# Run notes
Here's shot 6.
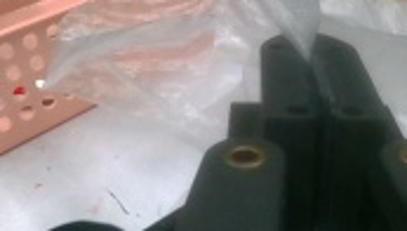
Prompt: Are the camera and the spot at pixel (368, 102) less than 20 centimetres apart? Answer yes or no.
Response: Yes

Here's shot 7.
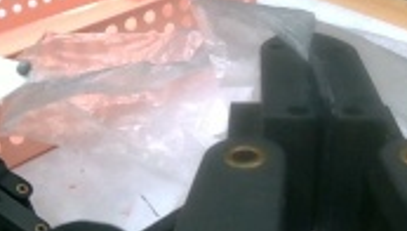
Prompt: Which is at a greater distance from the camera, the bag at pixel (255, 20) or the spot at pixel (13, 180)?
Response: spot at pixel (13, 180)

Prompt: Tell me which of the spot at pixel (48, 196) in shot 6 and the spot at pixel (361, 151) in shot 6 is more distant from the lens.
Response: spot at pixel (48, 196) in shot 6

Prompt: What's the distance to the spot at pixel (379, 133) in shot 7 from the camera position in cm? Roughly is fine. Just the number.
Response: 8

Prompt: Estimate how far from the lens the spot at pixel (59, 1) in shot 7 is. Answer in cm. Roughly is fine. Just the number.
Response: 53

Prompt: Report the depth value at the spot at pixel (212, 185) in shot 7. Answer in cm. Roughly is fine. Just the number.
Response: 7

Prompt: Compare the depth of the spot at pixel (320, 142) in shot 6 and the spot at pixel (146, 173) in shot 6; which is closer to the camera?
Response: spot at pixel (320, 142) in shot 6

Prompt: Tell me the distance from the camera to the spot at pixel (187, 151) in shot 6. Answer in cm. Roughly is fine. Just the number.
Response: 32

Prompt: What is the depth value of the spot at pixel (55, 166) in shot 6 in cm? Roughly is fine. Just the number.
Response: 33

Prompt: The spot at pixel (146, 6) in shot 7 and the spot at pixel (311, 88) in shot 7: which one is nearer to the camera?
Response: spot at pixel (311, 88) in shot 7

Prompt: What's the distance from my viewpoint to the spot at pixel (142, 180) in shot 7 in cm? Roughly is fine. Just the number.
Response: 33

